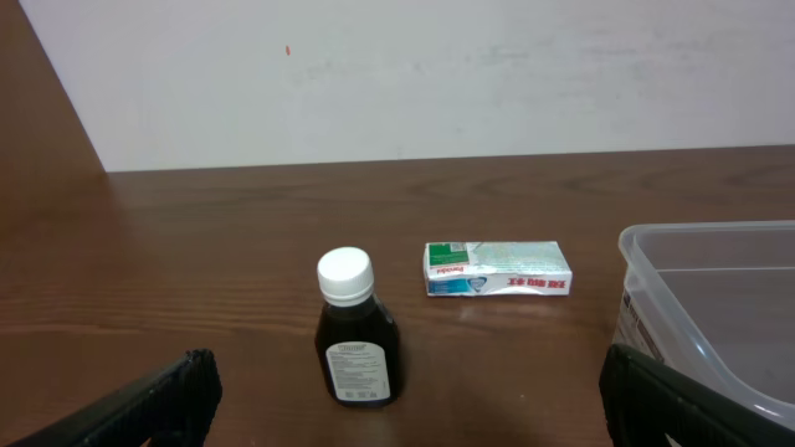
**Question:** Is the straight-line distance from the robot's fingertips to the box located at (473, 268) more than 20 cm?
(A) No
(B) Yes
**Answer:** (B) Yes

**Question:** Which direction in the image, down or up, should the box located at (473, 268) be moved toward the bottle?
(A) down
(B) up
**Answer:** (A) down

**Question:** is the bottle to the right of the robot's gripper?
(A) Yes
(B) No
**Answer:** (B) No

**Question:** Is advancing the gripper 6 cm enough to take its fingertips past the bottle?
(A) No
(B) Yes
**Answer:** (A) No

